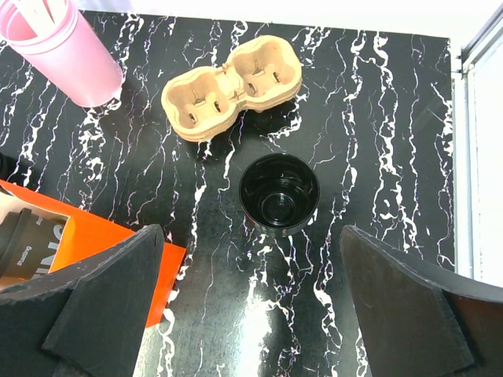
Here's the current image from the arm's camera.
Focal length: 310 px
1. Distance from the end of the fingers to the small black takeout coffee cup at (19, 236), please.
A) 133.3 cm
B) 262.2 cm
C) 34.4 cm
D) 67.8 cm
C
